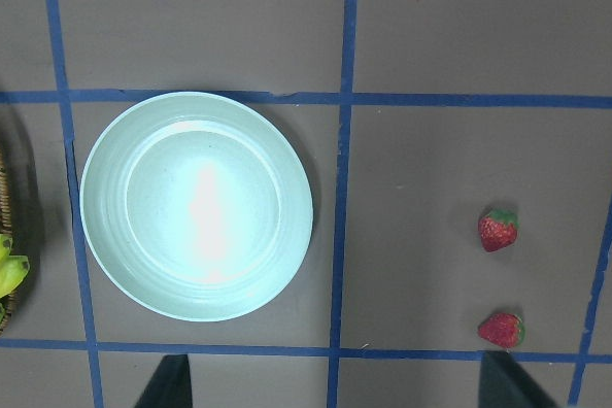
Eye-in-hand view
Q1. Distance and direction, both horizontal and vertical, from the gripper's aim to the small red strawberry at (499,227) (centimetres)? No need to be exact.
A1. Right: 15 centimeters; up: 0 centimeters.

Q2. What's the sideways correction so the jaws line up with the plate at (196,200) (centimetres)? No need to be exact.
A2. Left: 11 centimeters.

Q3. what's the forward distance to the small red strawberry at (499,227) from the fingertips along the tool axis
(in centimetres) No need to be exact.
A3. 26 centimeters.

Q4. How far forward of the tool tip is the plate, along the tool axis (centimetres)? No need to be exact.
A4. 27 centimeters.

